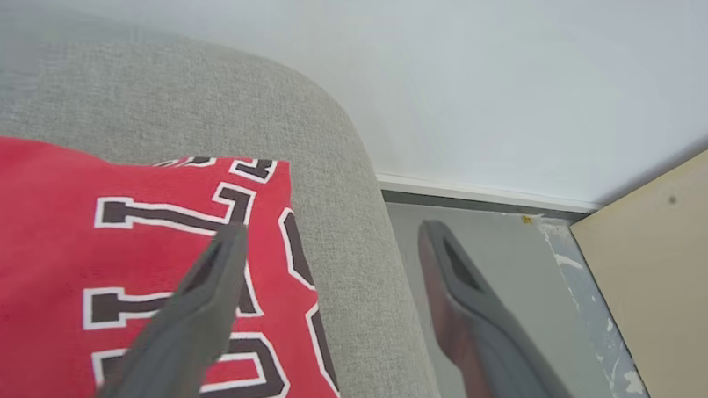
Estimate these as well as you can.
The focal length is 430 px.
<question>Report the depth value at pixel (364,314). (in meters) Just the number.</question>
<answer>0.215</answer>
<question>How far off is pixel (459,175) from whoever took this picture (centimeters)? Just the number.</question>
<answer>66.5</answer>
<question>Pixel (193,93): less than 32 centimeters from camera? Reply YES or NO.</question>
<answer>YES</answer>
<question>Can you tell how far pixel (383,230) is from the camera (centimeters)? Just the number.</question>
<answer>26.1</answer>
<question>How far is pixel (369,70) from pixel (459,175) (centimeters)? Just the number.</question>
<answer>27.0</answer>
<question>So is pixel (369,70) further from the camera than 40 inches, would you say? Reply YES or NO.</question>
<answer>NO</answer>
